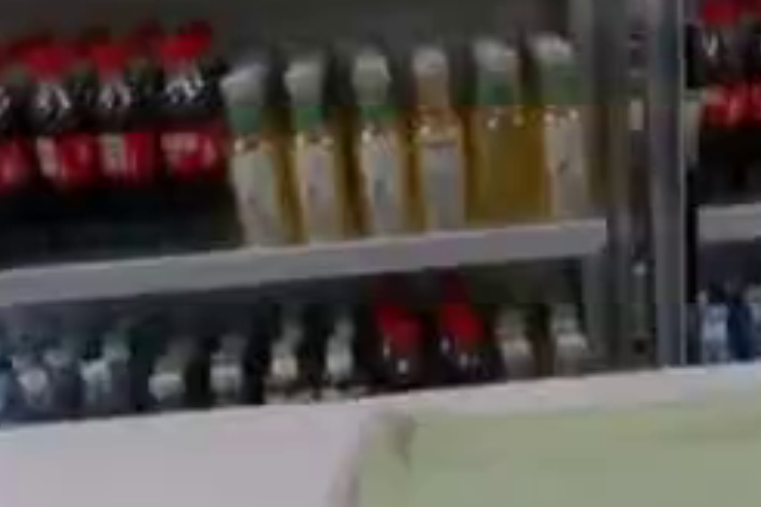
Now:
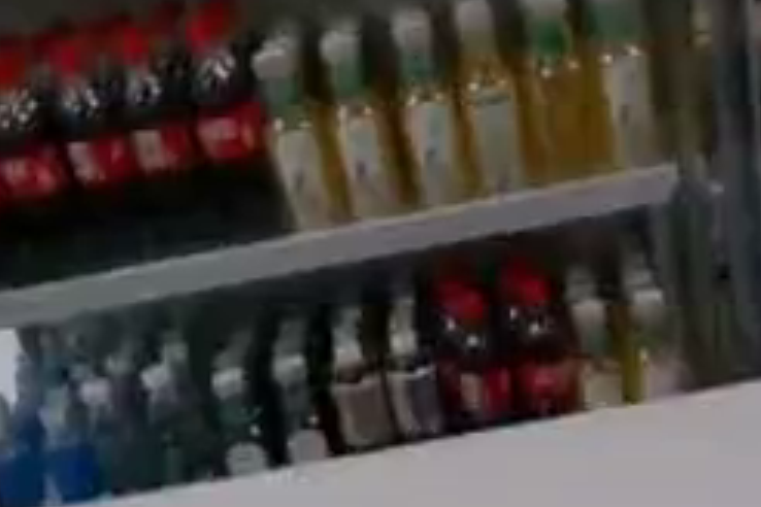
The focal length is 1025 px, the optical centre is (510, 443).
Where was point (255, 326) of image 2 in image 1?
[197, 333]
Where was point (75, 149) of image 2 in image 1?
[42, 146]
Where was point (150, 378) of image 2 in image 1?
[88, 374]
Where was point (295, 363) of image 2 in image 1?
[232, 372]
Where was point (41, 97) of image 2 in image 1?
[15, 94]
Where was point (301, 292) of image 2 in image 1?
[246, 305]
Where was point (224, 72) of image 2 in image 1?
[192, 91]
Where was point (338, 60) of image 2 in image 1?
[301, 91]
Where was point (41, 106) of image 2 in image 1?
[15, 103]
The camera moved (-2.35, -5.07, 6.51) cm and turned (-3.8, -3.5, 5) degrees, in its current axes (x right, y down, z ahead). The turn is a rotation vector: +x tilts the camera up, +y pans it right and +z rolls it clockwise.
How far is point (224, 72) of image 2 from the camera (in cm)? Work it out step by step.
Match in image 1: (192, 91)
Lens distortion: small
With the camera's turn undone = (192, 91) rotated by (3.8, 3.5, -5) degrees = (220, 47)
Disparity in y = 47 - 72 = -25 px
Pixels from centre = 47 - 443 = -396 px
Depth = (focal length * move down - pixels from centre * move ahead) / disparity = (1025 * (-5.07) - (-396) * 6.51) / (-25) = (-5196.75 - (-2577.96)) / (-25) = -2618.79 / (-25) = 104.8 cm
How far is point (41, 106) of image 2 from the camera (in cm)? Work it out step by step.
Match in image 1: (15, 103)
Lens distortion: small
With the camera's turn undone = (15, 103) rotated by (3.8, 3.5, -5) degrees = (50, 79)
Disparity in y = 79 - 106 = -27 px
Pixels from centre = 79 - 443 = -364 px
Depth = (focal length * move down - pixels from centre * move ahead) / disparity = (1025 * (-5.07) - (-364) * 6.51) / (-27) = (-5196.75 - (-2369.64)) / (-27) = -2827.11 / (-27) = 104.7 cm
